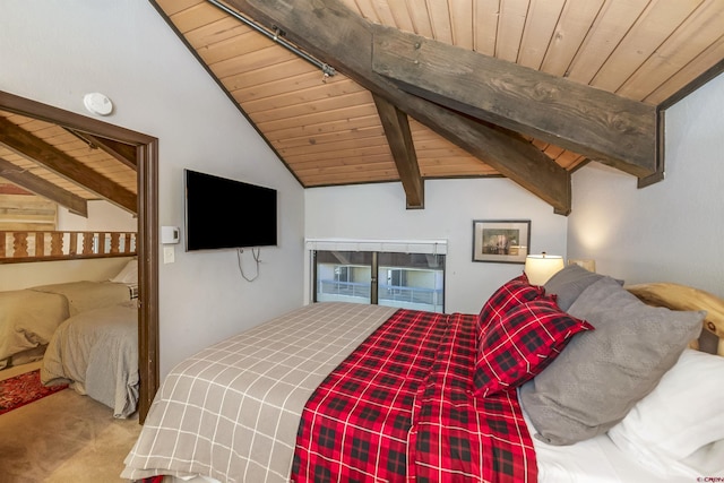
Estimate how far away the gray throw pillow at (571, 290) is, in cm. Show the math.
Endpoints: (560, 309), (597, 273)
Actual size ≈ 27.9 cm
Apparent size = sqrt((597 - 560)^2 + (309 - 273)^2) = 52 px
Focal length ≈ 290 px
Distance from the camera = focal length * actual size / apparent size = 290 * 27.9 / 52 = 155.6 cm
